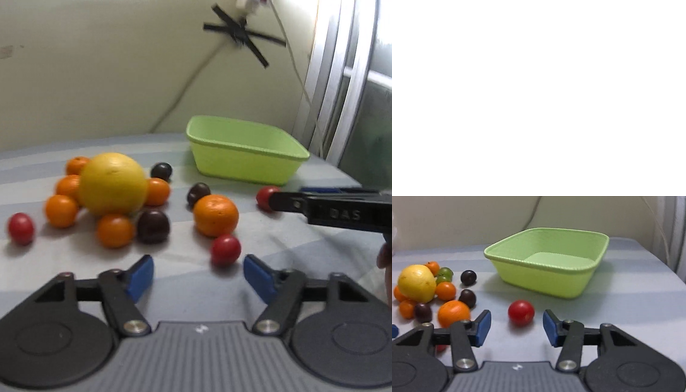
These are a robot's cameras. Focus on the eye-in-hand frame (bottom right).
the red tomato seen at 521,312 depth (from camera) ... 0.182 m.
the red tomato seen at 521,312 width (real) ... 0.030 m.
